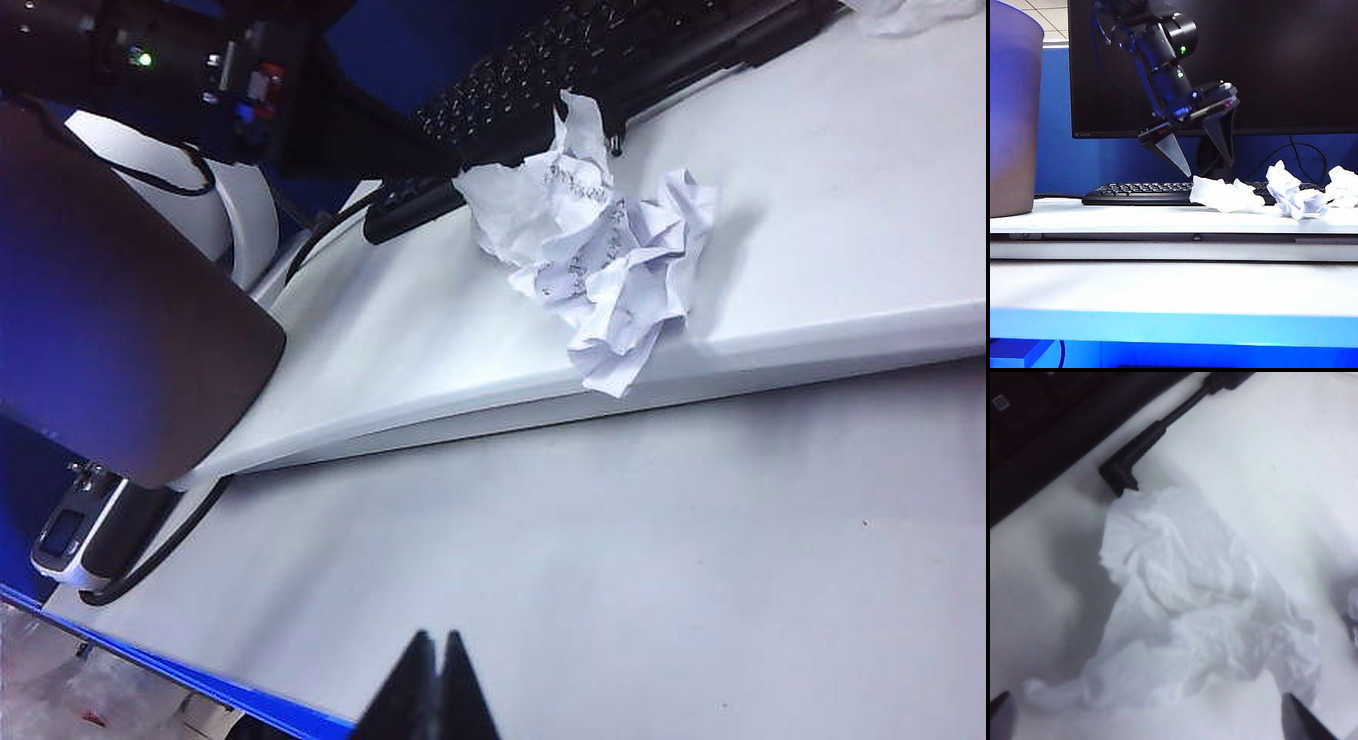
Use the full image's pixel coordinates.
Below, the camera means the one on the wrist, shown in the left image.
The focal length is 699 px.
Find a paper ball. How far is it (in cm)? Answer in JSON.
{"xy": [595, 247], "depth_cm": 25.7}
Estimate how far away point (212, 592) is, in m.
0.493
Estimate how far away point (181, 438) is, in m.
0.501
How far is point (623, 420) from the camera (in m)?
0.322
